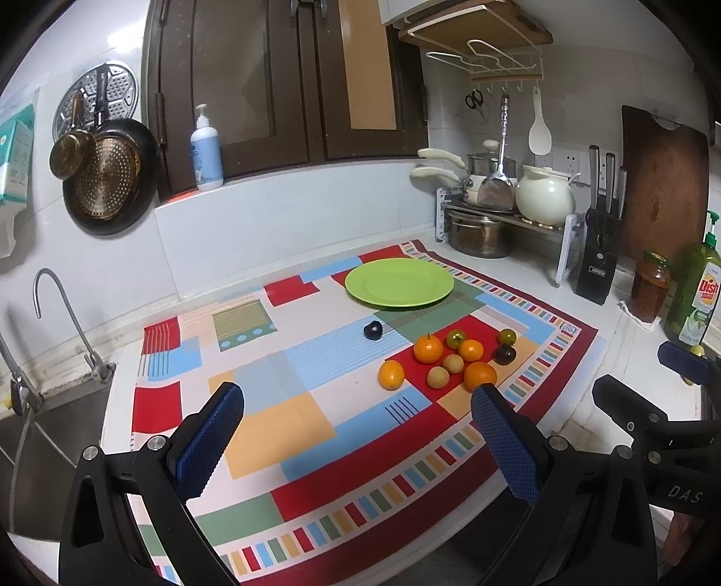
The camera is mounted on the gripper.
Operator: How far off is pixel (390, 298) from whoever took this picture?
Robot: 52.3 cm
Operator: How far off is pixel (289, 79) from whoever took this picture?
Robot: 47.9 cm
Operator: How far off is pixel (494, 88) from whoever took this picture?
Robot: 51.9 cm
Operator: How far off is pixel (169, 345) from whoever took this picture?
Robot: 43.9 cm
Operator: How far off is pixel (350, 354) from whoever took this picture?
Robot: 39.6 cm
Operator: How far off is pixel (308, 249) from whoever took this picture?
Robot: 63.2 cm
